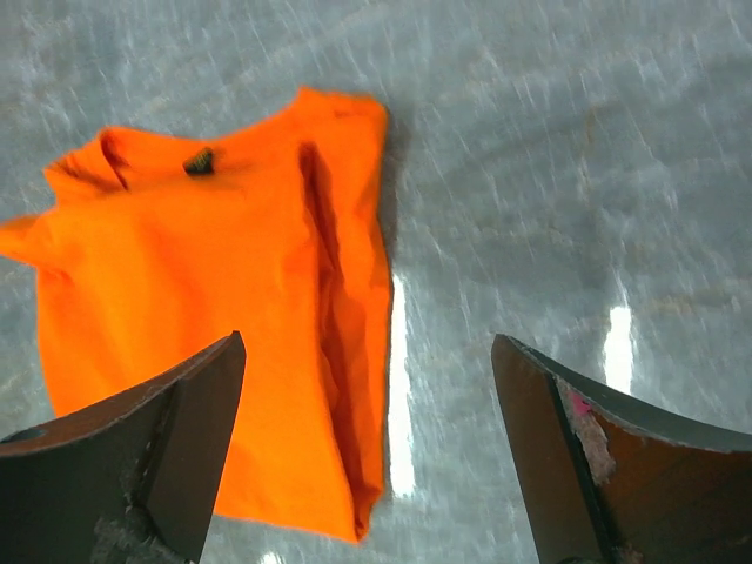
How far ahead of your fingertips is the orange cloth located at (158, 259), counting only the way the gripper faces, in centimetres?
8.3
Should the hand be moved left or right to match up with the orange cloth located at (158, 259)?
left
